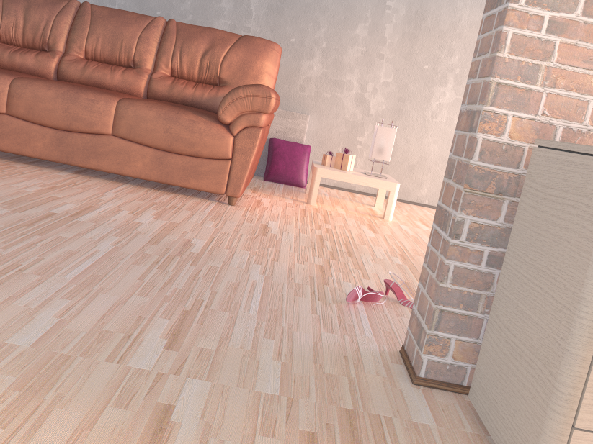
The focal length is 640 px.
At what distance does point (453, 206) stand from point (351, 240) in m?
1.63

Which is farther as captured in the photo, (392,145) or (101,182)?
(392,145)

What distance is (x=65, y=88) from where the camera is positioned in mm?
3293

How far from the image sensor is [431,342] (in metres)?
1.50

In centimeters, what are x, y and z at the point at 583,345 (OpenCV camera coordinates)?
(45, 20, 102)

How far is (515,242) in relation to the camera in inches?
53.2

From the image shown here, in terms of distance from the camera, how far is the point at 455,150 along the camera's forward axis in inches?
61.5

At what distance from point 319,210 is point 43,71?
1.87 m

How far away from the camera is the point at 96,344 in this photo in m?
1.37

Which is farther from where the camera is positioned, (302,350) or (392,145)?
(392,145)

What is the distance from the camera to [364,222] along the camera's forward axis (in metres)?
3.76

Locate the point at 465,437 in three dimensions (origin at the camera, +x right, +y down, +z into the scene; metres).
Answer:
(0.34, 0.43, 1.30)

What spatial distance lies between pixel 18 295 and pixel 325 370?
2.52 feet

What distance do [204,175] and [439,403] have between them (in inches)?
85.4

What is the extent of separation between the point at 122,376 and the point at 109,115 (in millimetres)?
2297

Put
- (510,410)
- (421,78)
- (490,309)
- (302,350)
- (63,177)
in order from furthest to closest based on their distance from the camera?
(421,78) → (63,177) → (302,350) → (490,309) → (510,410)

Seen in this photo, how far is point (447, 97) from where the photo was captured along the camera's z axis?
16.3ft

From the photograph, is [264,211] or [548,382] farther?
[264,211]

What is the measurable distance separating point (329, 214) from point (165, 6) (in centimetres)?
228

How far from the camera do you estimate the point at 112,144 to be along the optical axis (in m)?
3.32

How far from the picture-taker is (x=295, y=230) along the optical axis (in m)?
3.07

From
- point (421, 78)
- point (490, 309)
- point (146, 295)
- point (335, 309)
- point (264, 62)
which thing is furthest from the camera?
point (421, 78)

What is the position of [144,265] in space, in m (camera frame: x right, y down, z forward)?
(-0.48, 0.14, 2.01)
